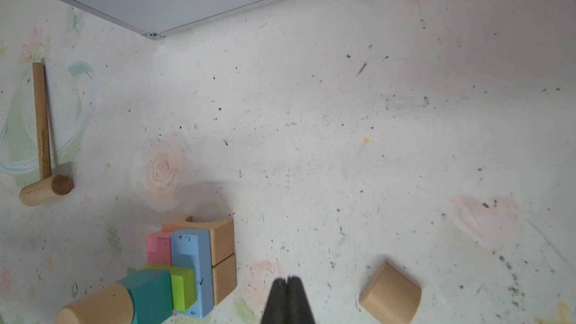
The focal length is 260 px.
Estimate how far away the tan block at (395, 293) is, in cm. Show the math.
Real span ≈ 3.3 cm
Opposite edges: (377, 319), (407, 278)
Span in the image = √((407 − 377)² + (319 − 278)²) = 51 px
Distance from the camera = focal length × real span ÷ span in the image = 260 × 3.3 ÷ 51 = 16.8 cm
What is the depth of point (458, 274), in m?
0.172
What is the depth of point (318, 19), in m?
0.210
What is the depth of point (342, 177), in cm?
20.3
